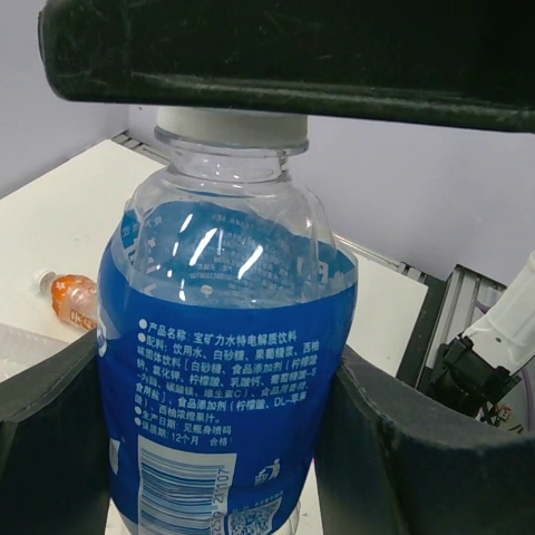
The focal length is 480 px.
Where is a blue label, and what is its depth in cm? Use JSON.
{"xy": [215, 373], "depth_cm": 8.8}
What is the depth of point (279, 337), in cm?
8.8
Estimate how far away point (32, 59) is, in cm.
75.8
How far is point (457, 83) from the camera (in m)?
0.077
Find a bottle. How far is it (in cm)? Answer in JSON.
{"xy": [229, 272], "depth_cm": 8.8}
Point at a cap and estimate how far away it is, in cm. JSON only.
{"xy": [222, 127], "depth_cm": 8.8}
